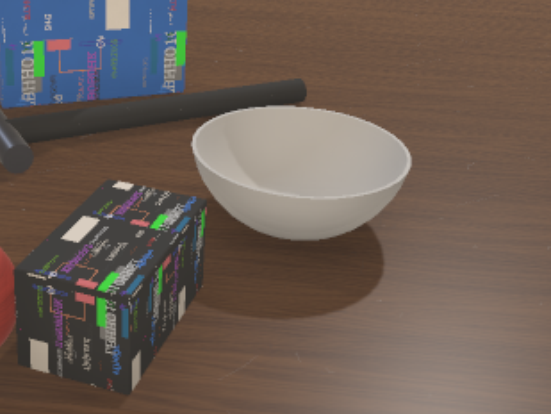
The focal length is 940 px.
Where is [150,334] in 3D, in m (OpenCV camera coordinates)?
(-0.074, 0.076, 0.559)

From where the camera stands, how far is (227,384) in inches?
22.08

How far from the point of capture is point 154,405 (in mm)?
538

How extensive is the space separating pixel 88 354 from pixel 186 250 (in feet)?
0.314

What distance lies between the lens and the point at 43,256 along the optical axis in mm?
539

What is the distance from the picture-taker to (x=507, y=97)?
102.7 centimetres

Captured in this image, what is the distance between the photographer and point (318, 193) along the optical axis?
77.8 centimetres

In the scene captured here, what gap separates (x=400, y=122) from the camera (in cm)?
94.1

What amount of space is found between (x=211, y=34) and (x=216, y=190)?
19.90 inches

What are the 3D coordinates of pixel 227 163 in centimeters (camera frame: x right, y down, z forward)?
(-3.9, -3.6, 76.6)

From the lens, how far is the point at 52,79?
90.2 centimetres

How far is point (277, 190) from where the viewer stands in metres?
0.778

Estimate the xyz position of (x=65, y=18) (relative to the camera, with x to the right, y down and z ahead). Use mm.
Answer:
(-201, -180, 879)

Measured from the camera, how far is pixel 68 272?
0.527m
